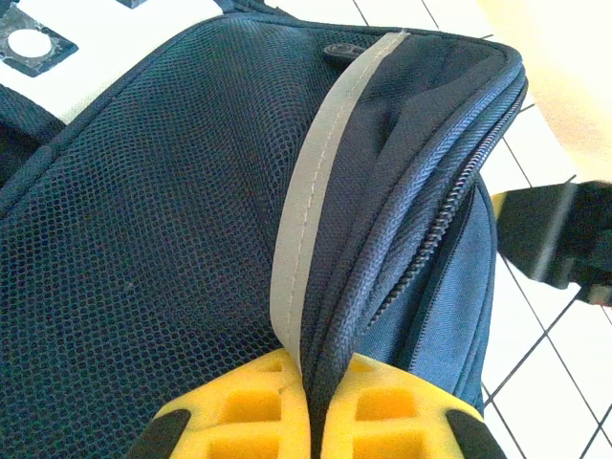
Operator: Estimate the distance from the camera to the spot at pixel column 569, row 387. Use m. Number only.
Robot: 0.355
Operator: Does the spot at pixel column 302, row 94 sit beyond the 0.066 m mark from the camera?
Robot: yep
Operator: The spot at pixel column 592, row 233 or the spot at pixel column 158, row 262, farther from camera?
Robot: spot at pixel column 592, row 233
